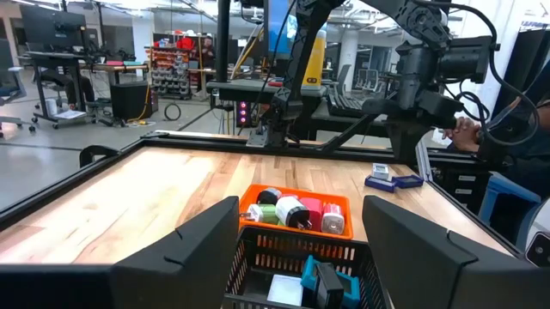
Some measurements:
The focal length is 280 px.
Determine if the teal block at pixel <308, 272> is positioned left of the end effector. Return a boolean.
false
Need the vertical delta between the gripper's pointing axis and the teal block at pixel <308, 272> in tool coordinates. (Unit: cm) Count down as positive.
16.4
Forward gap along the gripper's axis between gripper tips and the teal block at pixel <308, 272>? (Unit: cm)
14.2
